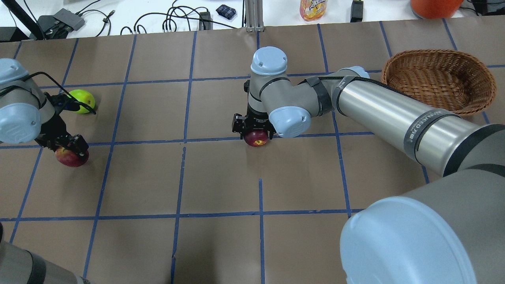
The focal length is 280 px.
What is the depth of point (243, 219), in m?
0.779
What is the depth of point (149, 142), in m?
0.901
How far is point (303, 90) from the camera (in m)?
0.555
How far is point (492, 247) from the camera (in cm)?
19.2
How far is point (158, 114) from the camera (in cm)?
94.1
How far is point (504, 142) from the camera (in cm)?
27.1
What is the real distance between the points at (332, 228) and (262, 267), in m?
0.217
